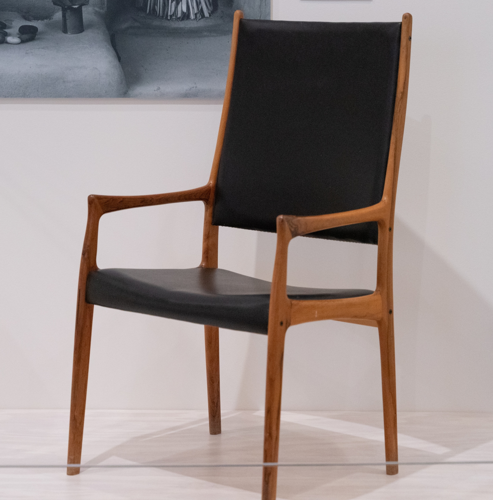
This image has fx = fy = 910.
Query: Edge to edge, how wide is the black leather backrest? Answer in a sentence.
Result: It measures about 39 cm.
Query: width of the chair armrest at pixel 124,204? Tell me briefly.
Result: About 3 cm.
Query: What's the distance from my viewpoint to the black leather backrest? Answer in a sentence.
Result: It's 214 cm away.
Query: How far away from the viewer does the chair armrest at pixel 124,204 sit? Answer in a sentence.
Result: The depth is 204 cm.
